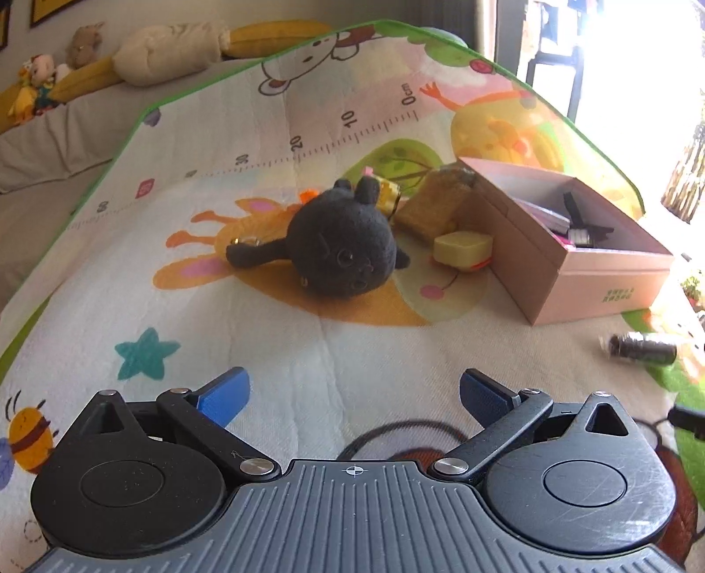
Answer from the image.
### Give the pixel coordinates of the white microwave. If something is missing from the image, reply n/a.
n/a

### Locate the mat with one point. If something is missing from the image, reply n/a.
(308, 352)

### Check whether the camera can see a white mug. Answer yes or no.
No

